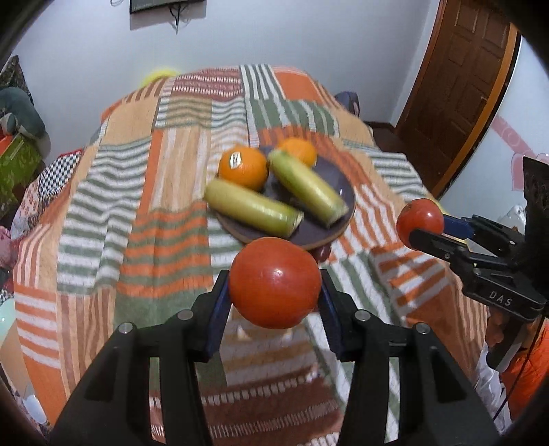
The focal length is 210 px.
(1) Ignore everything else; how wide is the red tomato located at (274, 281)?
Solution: 4.7 cm
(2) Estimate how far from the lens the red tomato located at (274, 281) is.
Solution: 9.3 cm
